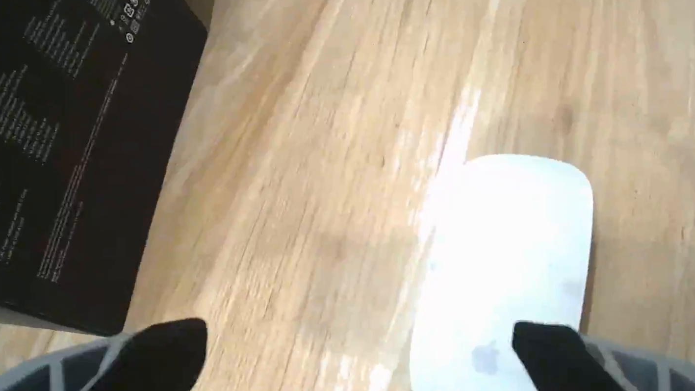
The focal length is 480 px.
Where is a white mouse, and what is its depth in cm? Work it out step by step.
Pixel: (508, 258)
Opposite edges: (424, 284), (582, 307)
Apparent span = sqrt((582 - 424)**2 + (307 - 284)**2) = 160 px
Real span ~ 5.7 cm
Depth = focal length * real span / apparent span = 480 * 5.7 / 160 = 17.1 cm
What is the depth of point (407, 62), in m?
0.25
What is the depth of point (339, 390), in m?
0.19
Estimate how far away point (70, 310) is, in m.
0.21
